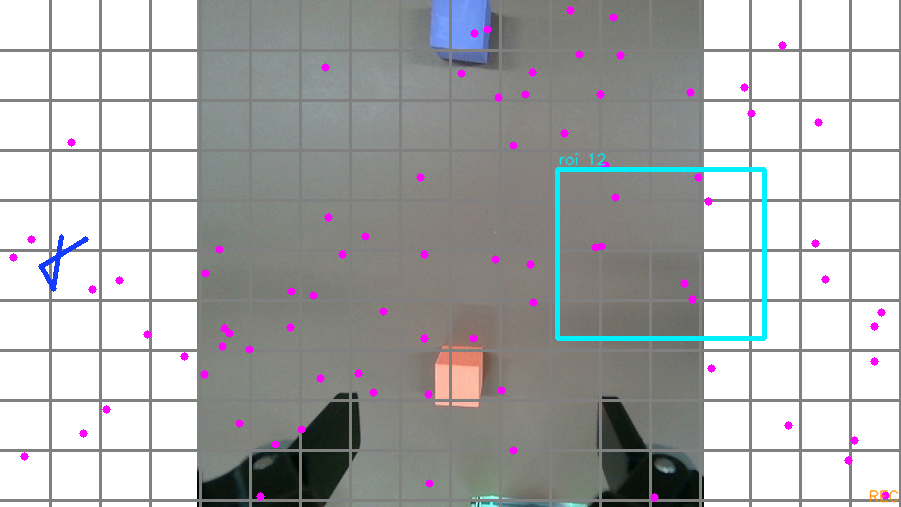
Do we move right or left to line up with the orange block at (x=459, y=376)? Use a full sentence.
Compared with the jaws, the orange block at (x=459, y=376) is off to the left.
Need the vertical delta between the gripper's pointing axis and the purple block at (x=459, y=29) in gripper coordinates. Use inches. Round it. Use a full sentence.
The tool-frame vertical offset from the gripper line to the purple block at (x=459, y=29) comes out to 11 inches up.
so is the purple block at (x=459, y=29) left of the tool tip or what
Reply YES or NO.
YES
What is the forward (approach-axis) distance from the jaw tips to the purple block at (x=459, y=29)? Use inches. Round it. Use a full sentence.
In the gripper's forward direction, the gap from the tips to the purple block at (x=459, y=29) measures 12 inches.
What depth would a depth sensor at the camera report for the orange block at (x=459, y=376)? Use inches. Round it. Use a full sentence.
In camera coordinates, the orange block at (x=459, y=376) has a depth of 22 inches.
